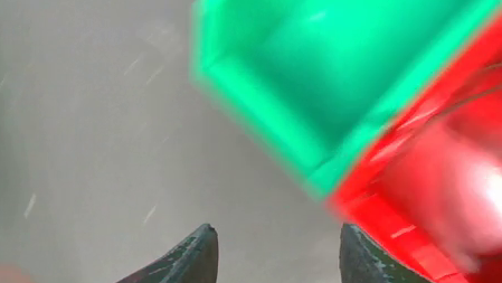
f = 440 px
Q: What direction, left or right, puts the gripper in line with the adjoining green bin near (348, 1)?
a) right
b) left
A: a)
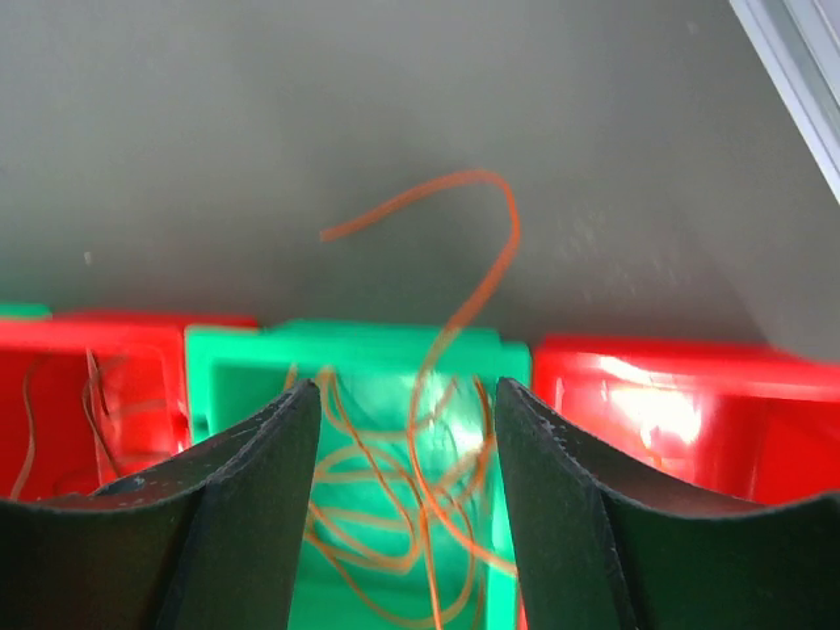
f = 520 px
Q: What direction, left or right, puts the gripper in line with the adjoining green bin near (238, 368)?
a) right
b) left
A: b)
